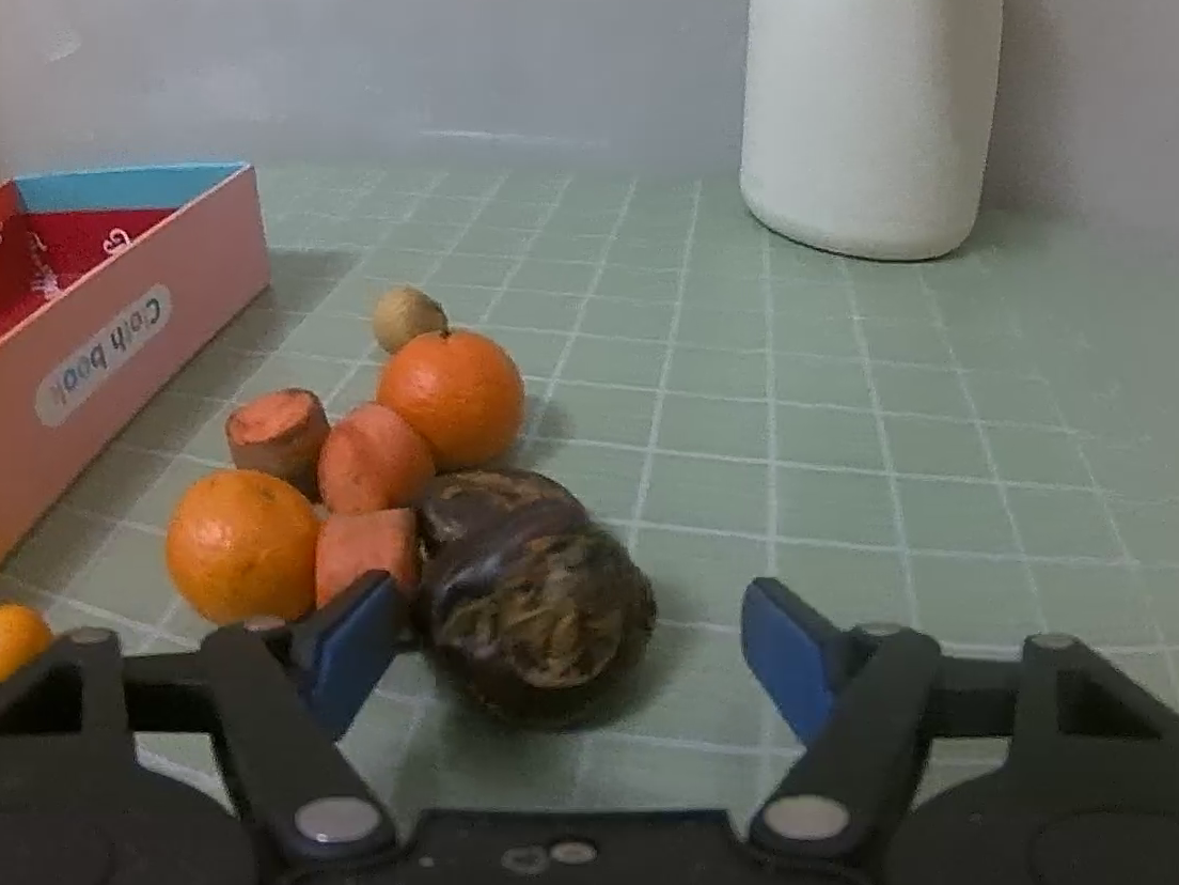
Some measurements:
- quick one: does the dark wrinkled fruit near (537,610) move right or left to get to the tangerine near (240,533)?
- Left.
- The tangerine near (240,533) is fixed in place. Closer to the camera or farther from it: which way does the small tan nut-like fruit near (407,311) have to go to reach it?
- Closer.
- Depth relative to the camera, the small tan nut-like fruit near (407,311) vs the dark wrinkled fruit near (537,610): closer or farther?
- Farther.
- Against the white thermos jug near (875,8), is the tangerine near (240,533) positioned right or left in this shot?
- Left.
